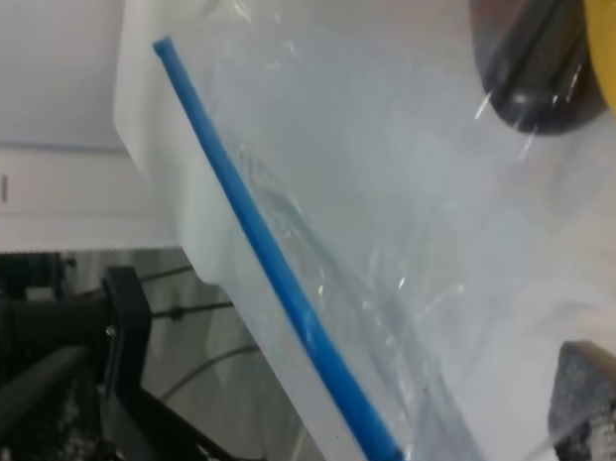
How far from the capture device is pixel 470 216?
0.266m

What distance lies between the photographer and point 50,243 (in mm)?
1508

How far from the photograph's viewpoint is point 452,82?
0.908 feet

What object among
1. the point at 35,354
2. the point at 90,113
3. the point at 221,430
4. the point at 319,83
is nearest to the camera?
the point at 319,83

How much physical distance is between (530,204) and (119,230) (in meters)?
1.416

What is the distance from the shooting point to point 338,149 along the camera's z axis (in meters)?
0.357

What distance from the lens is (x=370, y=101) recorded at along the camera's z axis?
331mm

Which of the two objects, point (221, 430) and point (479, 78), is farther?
point (221, 430)

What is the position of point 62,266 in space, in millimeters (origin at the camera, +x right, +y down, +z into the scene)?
(-2864, 418, 7019)

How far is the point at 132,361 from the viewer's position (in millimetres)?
589

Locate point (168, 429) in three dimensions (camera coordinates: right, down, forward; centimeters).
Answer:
(-13.1, 18.7, 56.1)

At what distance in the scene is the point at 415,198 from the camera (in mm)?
298

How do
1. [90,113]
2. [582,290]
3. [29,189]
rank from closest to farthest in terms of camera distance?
1. [582,290]
2. [90,113]
3. [29,189]

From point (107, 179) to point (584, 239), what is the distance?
4.491ft

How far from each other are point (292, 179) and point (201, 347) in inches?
95.53

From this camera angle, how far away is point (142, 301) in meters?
0.591

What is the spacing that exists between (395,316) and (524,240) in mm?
90

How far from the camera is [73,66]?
85.1 centimetres

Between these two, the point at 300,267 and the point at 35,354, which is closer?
the point at 300,267

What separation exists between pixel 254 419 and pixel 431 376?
6.553 ft

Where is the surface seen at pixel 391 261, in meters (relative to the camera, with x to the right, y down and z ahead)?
(0.044, 0.016, 0.313)

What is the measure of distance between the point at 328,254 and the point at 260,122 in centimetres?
12.0

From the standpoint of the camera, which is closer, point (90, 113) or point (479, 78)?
point (479, 78)
